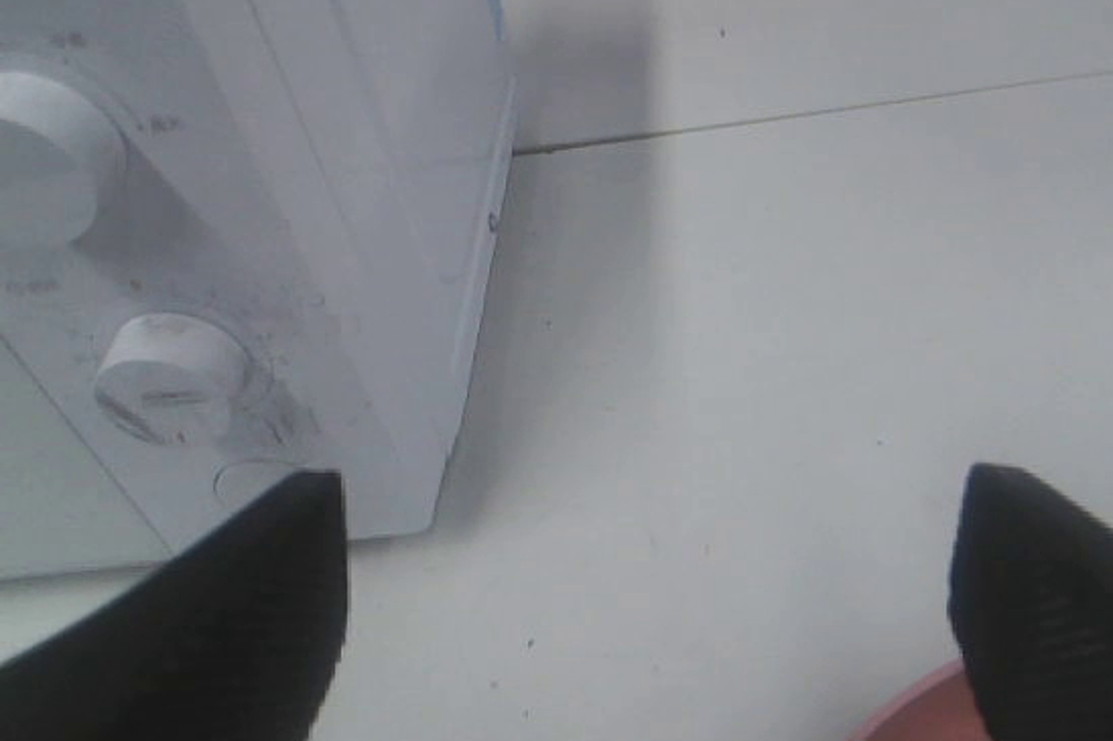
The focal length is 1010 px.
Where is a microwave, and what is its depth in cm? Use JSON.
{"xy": [258, 82], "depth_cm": 25.4}
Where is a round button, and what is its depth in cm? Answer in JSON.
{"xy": [61, 145], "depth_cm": 22.8}
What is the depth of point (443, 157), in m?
0.402
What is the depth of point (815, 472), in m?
0.365
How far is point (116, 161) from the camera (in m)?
0.243
